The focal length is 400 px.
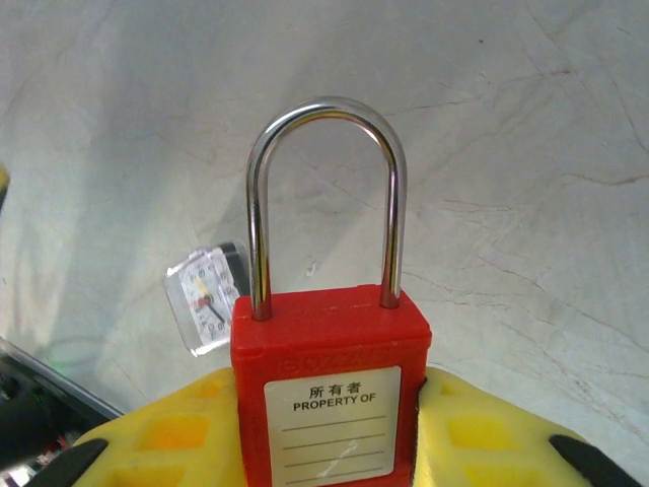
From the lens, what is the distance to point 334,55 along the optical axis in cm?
22.4

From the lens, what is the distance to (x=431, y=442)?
2.44 inches

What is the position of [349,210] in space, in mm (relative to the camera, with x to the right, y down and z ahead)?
(17, -19, 226)

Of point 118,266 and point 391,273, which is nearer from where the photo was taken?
point 391,273

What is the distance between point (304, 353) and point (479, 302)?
0.486 feet

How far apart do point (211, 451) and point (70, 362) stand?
38.8cm

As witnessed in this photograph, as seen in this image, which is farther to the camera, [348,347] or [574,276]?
[574,276]

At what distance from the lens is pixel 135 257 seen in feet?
1.041

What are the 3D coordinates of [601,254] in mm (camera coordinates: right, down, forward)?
(122, 4, 170)

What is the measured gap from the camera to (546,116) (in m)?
0.177

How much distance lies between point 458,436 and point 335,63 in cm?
20.9

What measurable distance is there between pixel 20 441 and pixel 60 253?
0.540 ft

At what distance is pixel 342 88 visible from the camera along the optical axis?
0.223 metres

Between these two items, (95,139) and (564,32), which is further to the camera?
(95,139)

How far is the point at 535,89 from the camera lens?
17.8cm

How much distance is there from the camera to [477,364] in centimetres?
19.7

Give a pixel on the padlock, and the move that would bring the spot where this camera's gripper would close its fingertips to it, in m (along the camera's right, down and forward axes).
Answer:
(330, 350), offset (0.000, -0.016, -0.020)

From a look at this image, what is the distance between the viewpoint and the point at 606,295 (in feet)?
0.558
